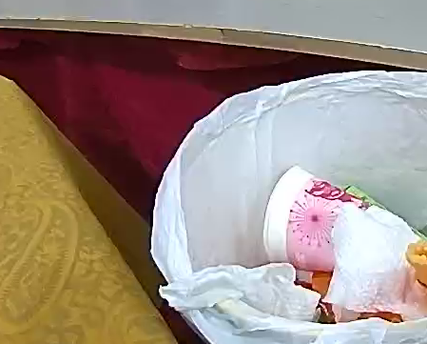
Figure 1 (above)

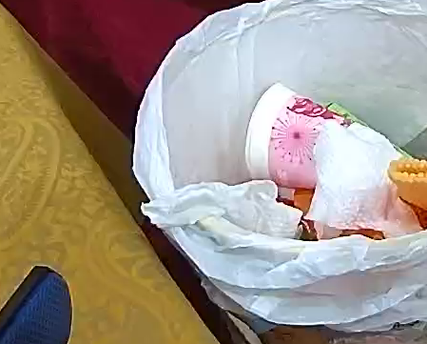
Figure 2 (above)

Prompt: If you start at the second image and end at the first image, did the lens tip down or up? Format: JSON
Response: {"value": "up"}

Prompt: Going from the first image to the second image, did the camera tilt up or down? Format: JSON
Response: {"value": "down"}

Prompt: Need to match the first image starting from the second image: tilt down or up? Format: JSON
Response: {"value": "up"}

